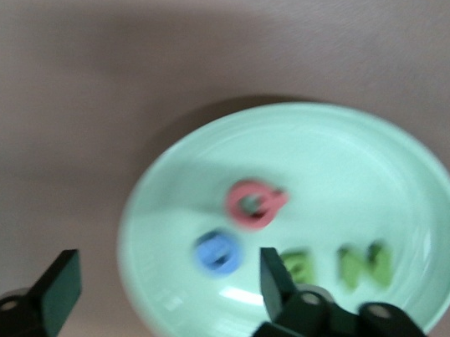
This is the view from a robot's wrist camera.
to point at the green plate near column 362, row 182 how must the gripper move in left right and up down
right by 114 millimetres, then up by 29 millimetres

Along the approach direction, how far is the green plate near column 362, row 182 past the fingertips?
32 millimetres

